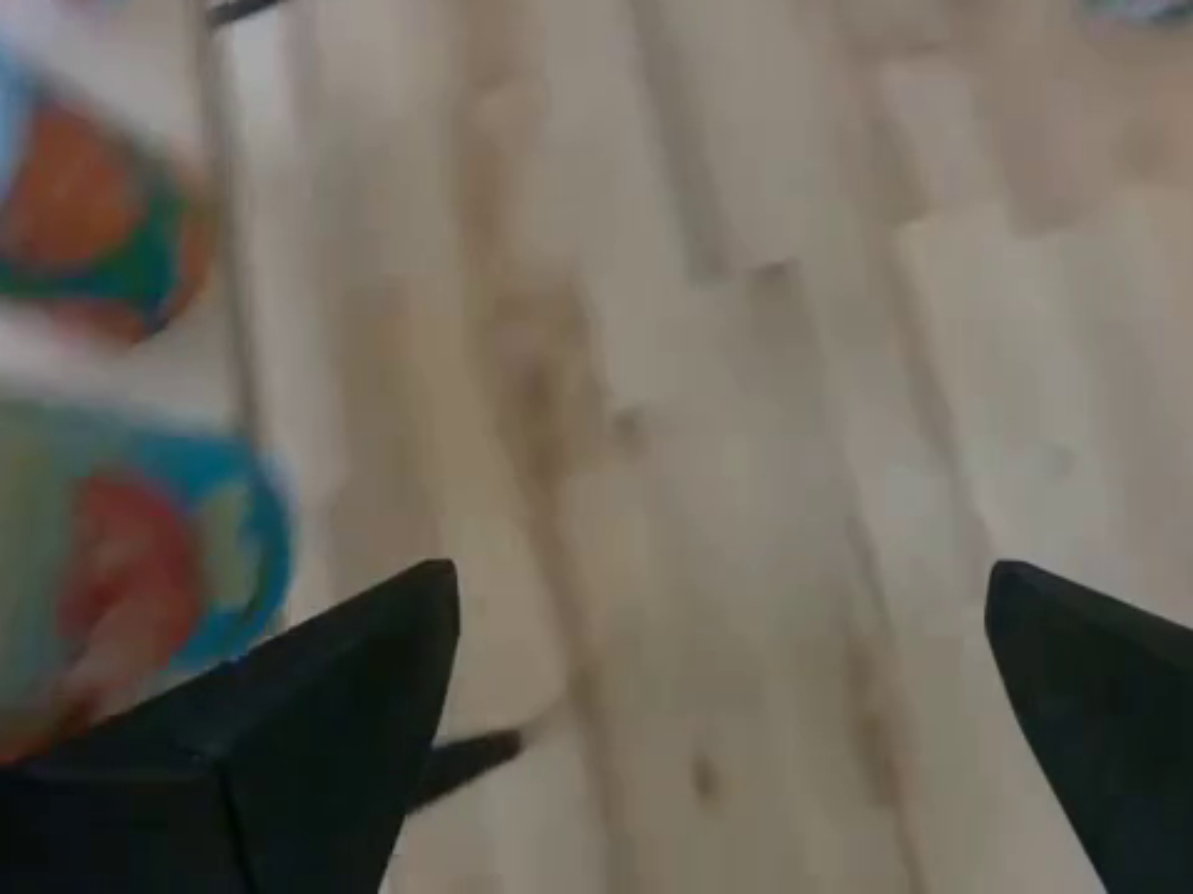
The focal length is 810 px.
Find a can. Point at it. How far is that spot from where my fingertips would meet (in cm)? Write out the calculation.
Where the fingertips would meet: pixel (727, 595), depth ≈ 11.0 cm
Can: pixel (18, 202), depth ≈ 17.6 cm
Forward = object depth − fingertip depth = 17.6 − 11.0 = 6.6 cm
Right of the fingertips ≈ -15.1 cm
Down from the fingertips ≈ -7.5 cm
Distance = √(forward² + right² + down²) = √(6.6² + (-15.1)² + (-7.5)²) = 18.1 cm
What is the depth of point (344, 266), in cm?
39.3
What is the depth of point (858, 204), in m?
0.34
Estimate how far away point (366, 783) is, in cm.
8.0
